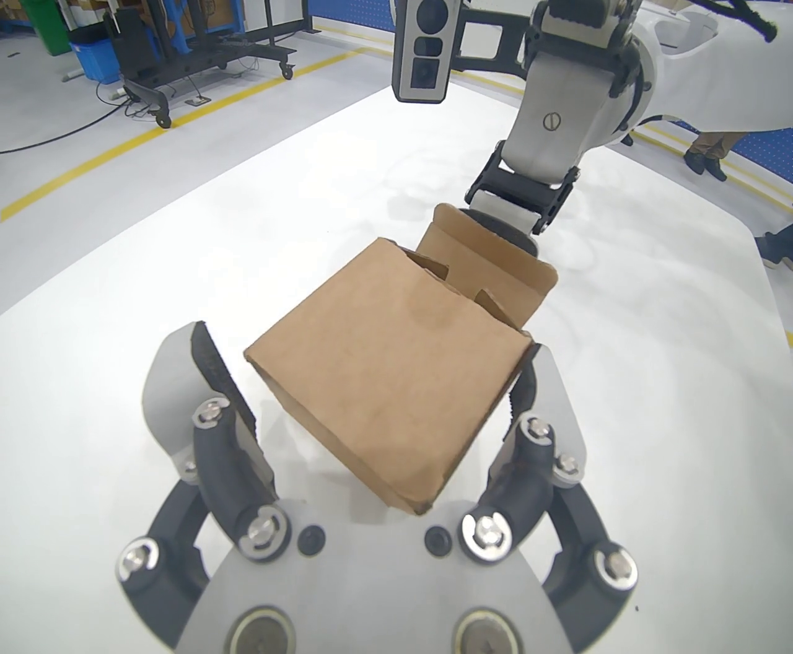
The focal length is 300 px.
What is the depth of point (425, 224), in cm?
28.3
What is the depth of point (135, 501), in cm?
13.8
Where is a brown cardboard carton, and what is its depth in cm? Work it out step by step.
Location: (394, 361)
Edge pixels: (318, 288), (496, 403)
Span in pixels = √((496 − 318)² + (403 − 288)²) = 212 px
Real span ≈ 8.0 cm
Depth = focal length × real span ÷ span in pixels = 300 × 8.0 ÷ 212 = 11.3 cm
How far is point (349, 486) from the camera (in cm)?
15.6
